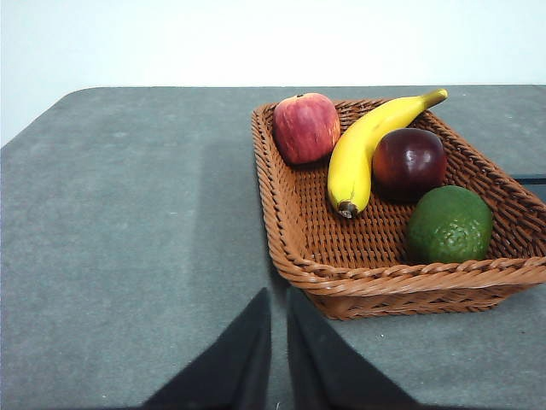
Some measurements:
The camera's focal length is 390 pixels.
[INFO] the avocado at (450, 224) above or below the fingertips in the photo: above
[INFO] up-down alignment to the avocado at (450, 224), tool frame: 3.3 centimetres down
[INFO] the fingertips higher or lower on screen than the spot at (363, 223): lower
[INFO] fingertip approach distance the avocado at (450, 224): 13.6 centimetres
